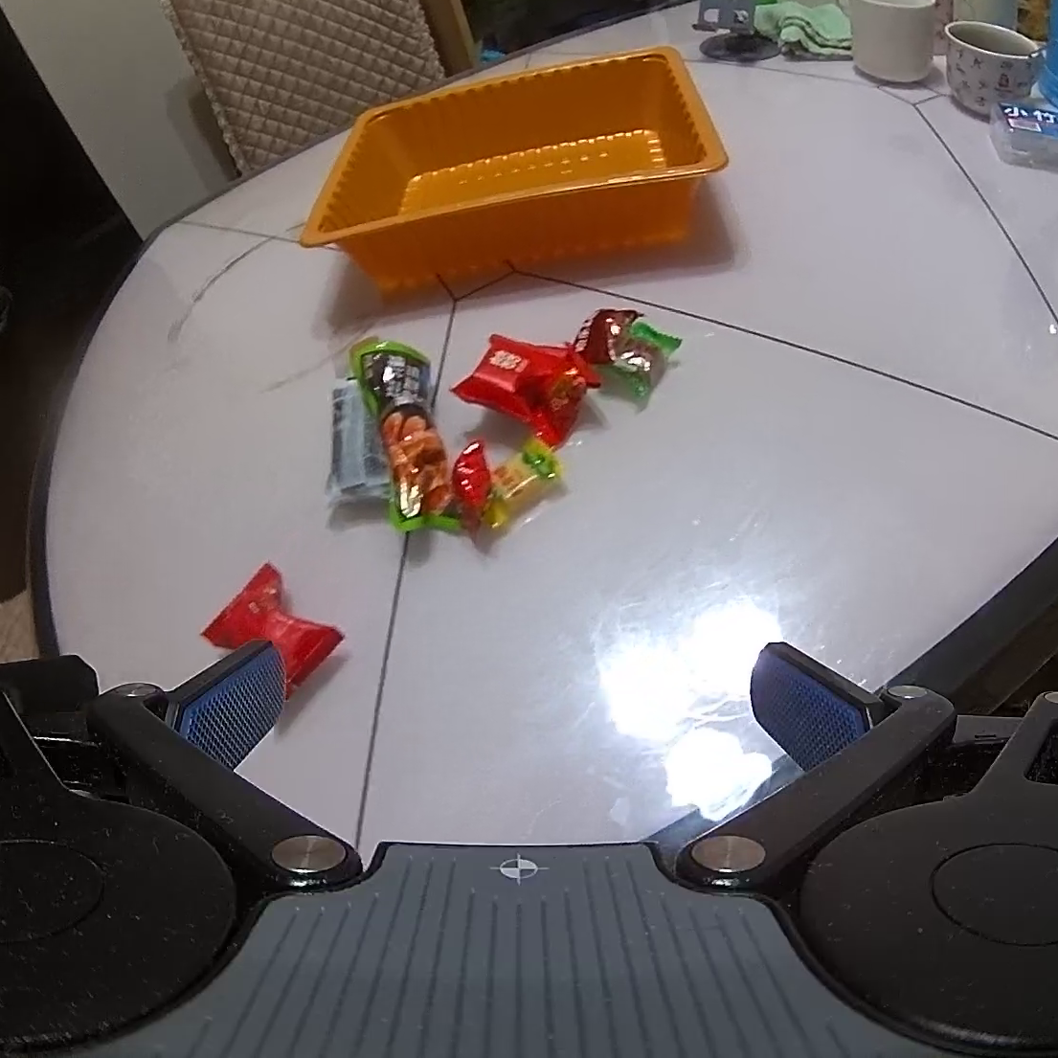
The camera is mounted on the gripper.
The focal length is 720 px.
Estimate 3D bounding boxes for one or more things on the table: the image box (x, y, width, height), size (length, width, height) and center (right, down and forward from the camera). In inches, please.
- red candy packet: [452, 440, 41, 90], [1.3, 0.6, 1.3], [-0.9, -0.6, 13.6] in
- red candy packet: [452, 335, 147, 112], [2.7, 2.3, 1.3], [0.2, -3.1, 14.9] in
- green snack packet: [574, 309, 108, 91], [2.0, 1.6, 0.7], [2.1, -3.8, 15.1] in
- green snack packet: [349, 339, 112, 192], [4.4, 1.5, 1.7], [-2.4, -1.9, 14.6] in

